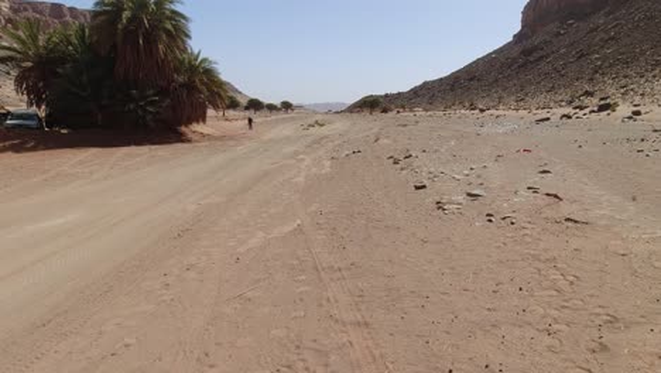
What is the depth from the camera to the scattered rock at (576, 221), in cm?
830.5
